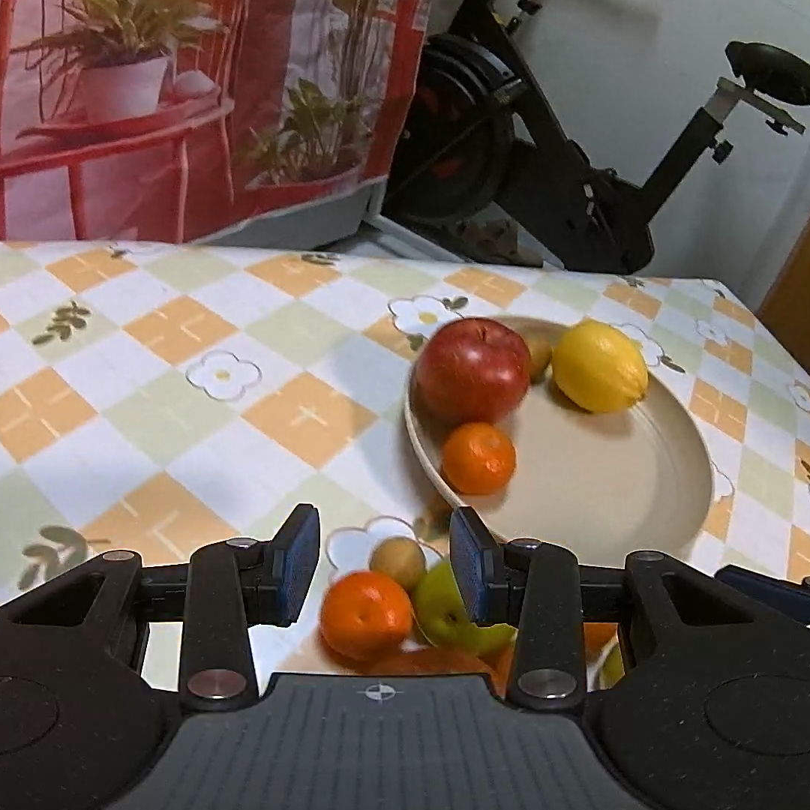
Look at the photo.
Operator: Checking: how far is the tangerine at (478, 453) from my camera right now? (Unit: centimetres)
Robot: 26.7
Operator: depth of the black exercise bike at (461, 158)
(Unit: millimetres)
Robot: 1281
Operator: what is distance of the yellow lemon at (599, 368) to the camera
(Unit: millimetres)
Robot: 319
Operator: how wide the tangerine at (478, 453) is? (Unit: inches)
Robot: 1.5
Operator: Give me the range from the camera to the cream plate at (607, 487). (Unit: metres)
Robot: 0.306
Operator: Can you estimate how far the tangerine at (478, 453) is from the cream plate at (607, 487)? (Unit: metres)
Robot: 0.098
